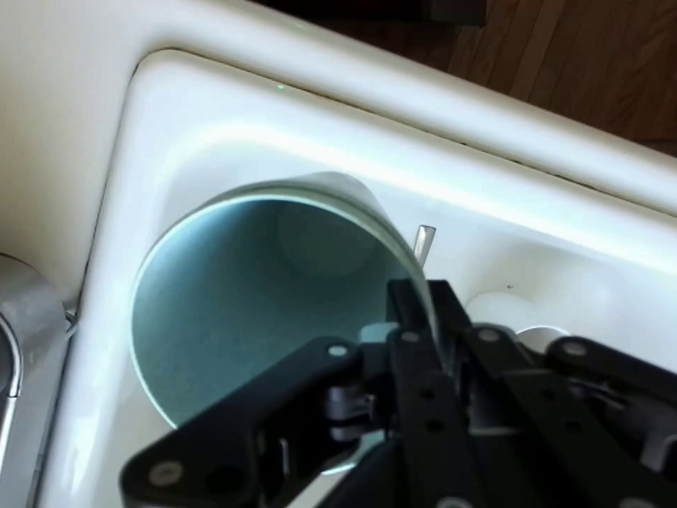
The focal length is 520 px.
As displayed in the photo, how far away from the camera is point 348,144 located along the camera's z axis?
38.5 cm

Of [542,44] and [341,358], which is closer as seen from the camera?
[341,358]

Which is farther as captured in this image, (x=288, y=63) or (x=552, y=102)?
(x=552, y=102)

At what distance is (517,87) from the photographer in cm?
134.7

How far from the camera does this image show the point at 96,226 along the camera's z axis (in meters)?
0.397

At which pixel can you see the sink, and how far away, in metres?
(153,127), 0.373 metres

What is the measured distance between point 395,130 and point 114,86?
208 millimetres

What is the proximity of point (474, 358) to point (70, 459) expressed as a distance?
43.3 centimetres

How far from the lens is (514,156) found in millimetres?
414

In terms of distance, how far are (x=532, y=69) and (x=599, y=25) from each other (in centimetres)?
20.1

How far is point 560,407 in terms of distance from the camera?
9.5 centimetres

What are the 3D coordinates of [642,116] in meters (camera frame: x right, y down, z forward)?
(0.811, -0.367, 1.407)

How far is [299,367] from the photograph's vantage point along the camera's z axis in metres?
0.114

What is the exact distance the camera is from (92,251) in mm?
401

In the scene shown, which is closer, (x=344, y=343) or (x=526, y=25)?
(x=344, y=343)

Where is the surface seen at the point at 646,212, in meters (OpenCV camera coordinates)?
(0.251, -0.034, 0.429)

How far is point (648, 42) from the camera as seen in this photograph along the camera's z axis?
1.365 metres

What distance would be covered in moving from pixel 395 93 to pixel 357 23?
0.980 metres
